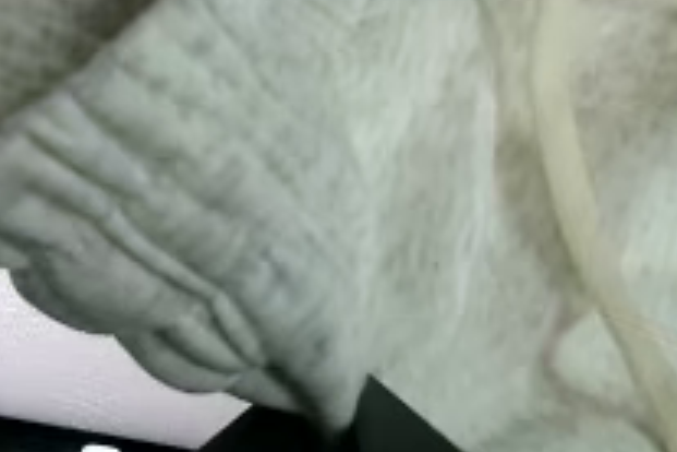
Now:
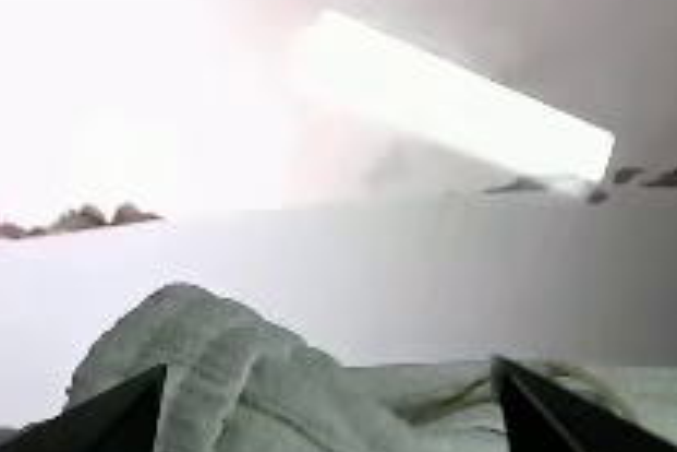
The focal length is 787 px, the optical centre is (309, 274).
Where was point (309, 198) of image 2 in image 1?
out of view
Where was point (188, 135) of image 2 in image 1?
out of view
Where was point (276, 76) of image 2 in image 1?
out of view
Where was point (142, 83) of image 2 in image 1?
out of view
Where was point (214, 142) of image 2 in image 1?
out of view
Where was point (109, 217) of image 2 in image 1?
out of view
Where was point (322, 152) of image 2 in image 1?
out of view
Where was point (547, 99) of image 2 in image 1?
out of view
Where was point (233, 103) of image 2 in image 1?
out of view
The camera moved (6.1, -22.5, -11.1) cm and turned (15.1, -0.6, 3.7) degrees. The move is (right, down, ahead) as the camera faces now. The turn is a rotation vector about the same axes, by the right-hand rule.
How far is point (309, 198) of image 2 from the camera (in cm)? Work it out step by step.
Same point in image 1: out of view, so can't triangulate
Estimated depth ≈ 34.4 cm
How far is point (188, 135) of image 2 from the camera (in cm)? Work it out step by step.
Same point in image 1: out of view, so can't triangulate
Estimated depth ≈ 32.7 cm
